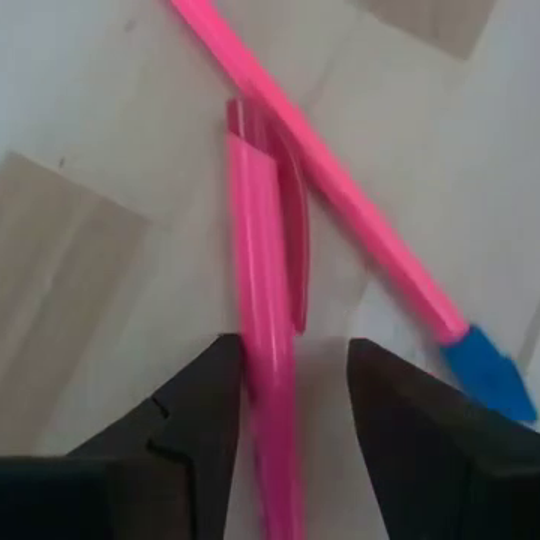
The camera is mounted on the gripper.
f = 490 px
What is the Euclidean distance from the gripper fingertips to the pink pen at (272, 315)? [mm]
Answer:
18 mm
